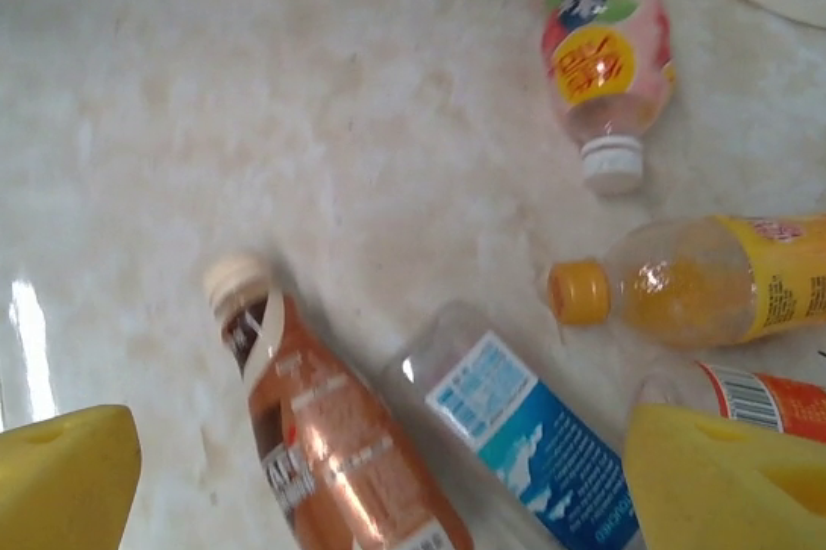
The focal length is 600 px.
The blue-labelled bottle at (531, 447) is not as close as the brown bottle at (335, 447) to which side edge of the photo, right or left? Answer: Left
Packing a shelf left to right in the order shown in the photo, does the brown bottle at (335, 447) go in after or before the orange bottle at (713, 285)? Answer: Before
Seen from the camera, does reaching the orange bottle at (713, 285) from its left put the hand between the blue-labelled bottle at (531, 447) and the orange bottle at (713, 285)? Answer: Yes
Which of the orange bottle at (713, 285) or the pink bottle at (599, 21) survives longer if the picture is cropped upward from its bottom? Answer: The pink bottle
